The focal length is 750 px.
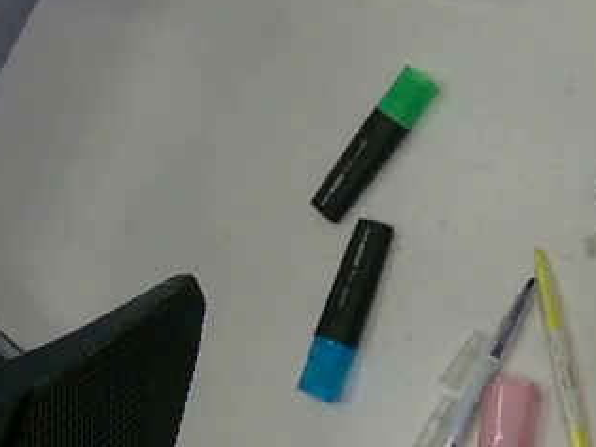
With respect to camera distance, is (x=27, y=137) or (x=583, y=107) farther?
(x=27, y=137)

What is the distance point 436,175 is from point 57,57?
1.344 ft

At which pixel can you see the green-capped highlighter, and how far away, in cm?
[366,146], 44.8 cm

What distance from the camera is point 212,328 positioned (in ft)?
1.64

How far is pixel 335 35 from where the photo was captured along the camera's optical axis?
0.51 meters

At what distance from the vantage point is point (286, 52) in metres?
0.53

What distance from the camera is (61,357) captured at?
11.0 cm

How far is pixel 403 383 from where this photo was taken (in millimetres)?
408

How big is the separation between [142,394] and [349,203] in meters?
0.34

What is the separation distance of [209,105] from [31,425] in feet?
1.58

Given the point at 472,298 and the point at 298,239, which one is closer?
the point at 472,298

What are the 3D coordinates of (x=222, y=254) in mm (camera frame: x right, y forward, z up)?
(-48, 513, -20)

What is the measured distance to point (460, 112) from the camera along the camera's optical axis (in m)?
0.43

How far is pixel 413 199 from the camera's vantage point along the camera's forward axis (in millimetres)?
436

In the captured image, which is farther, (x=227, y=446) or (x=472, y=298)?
(x=227, y=446)

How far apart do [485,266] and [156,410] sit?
0.958ft

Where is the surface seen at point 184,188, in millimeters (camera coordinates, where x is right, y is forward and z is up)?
(-78, 552, 26)

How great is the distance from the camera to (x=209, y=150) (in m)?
0.55
